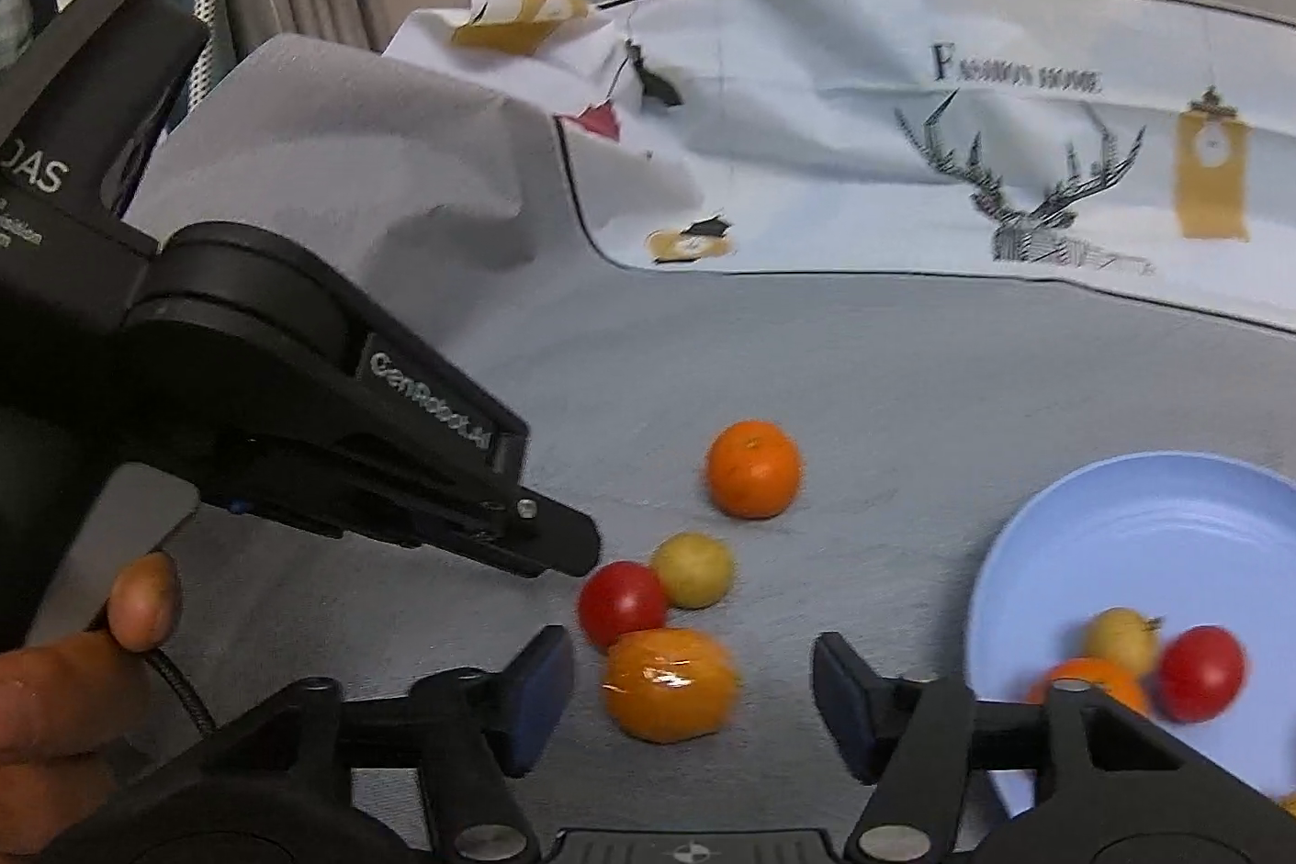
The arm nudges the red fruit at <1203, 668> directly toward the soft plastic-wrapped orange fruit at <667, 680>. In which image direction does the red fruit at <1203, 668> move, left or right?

Left

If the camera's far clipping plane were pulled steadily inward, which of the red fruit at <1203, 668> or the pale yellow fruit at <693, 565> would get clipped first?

The pale yellow fruit

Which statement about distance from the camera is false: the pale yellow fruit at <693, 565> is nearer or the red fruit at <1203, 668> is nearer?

The pale yellow fruit is nearer

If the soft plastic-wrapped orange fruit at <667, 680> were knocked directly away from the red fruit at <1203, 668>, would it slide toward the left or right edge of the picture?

Left

